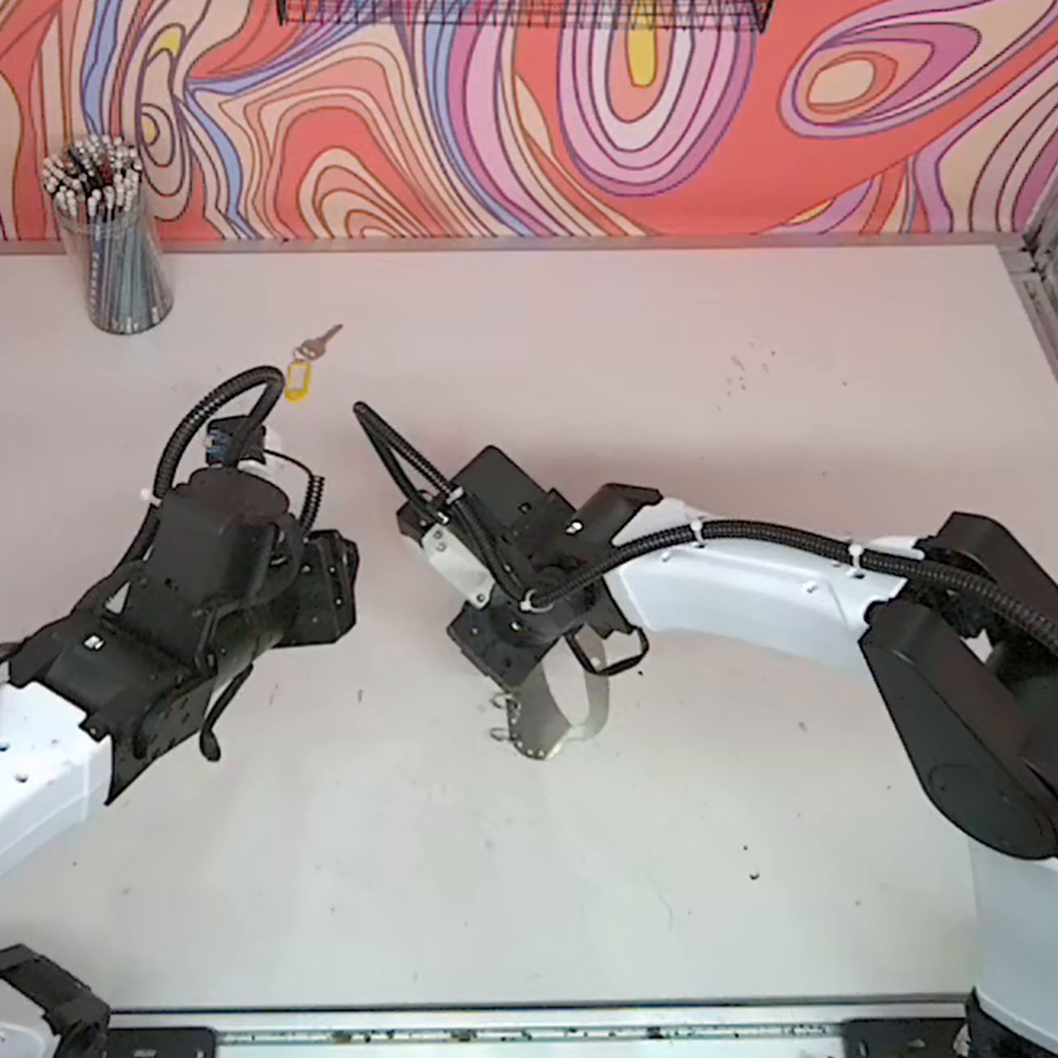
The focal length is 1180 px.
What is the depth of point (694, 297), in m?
1.217
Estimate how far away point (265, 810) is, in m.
0.871
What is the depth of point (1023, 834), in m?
0.514
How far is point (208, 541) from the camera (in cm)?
60.5
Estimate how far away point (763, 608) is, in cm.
59.3
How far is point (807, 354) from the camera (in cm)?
115.9
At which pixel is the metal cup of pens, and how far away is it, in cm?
(100, 189), 103.6 cm
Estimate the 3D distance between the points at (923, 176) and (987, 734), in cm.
86.3
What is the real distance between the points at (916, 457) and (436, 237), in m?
0.534
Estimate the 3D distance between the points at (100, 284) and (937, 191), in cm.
86.9
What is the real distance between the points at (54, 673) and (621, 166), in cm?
83.4
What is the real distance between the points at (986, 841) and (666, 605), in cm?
18.8
